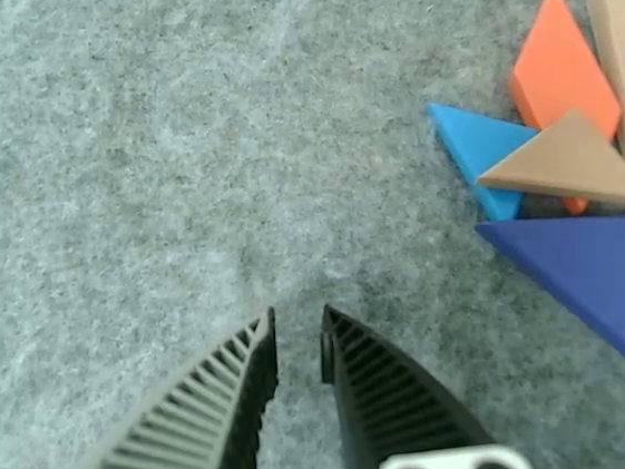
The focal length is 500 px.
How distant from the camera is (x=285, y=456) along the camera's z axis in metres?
0.138

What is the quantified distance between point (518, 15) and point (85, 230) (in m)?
0.159

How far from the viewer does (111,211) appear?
165mm

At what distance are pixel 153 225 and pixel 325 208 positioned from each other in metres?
0.055

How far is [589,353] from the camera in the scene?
0.450ft

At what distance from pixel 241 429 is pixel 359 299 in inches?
2.51

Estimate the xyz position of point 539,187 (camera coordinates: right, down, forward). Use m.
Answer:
(0.065, -0.013, 0.143)

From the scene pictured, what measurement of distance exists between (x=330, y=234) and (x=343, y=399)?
6.6cm

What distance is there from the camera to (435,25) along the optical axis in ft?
0.562

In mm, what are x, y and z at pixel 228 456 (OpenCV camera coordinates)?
(-14, 37, 84)

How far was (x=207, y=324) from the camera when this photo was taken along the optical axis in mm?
151

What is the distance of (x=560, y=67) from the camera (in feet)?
0.522

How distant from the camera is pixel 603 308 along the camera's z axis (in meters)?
0.136

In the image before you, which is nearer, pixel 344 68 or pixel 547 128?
pixel 547 128

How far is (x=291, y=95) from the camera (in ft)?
0.555

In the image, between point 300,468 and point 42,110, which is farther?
point 42,110

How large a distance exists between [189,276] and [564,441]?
115mm

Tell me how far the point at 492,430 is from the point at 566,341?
3.2 centimetres

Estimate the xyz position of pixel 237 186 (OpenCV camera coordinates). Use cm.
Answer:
(-2.4, -1.5, 16.2)

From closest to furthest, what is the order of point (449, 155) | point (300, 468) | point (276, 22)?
point (300, 468), point (449, 155), point (276, 22)

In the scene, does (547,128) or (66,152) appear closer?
(547,128)

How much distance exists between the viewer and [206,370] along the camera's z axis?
0.107 m

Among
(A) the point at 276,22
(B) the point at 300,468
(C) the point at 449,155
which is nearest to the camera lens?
(B) the point at 300,468
